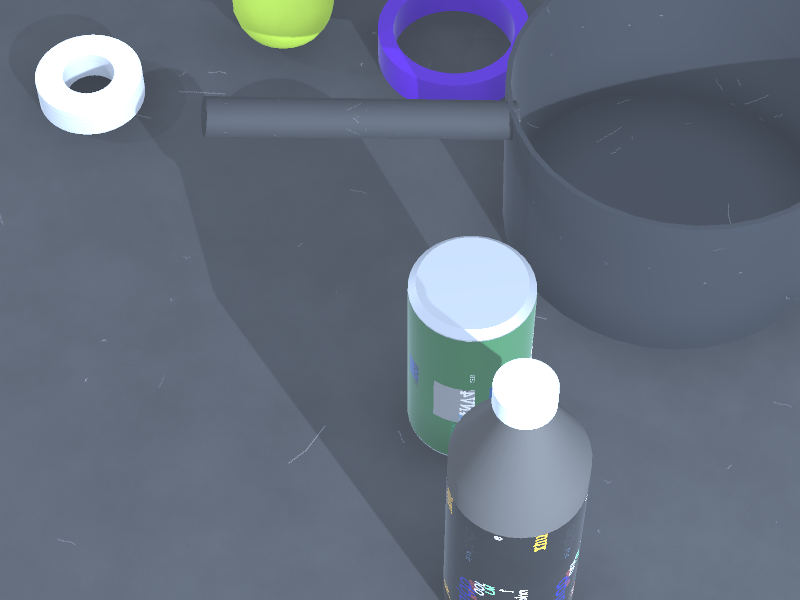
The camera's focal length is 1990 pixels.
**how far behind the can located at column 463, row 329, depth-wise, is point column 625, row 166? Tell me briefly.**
Around 21.3 cm, I think.

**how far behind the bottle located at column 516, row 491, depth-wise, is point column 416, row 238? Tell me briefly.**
Around 27.0 cm, I think.

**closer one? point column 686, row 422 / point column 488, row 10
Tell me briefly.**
Point column 686, row 422 sits closer.

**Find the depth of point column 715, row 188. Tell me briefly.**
Approximately 119.4 cm.

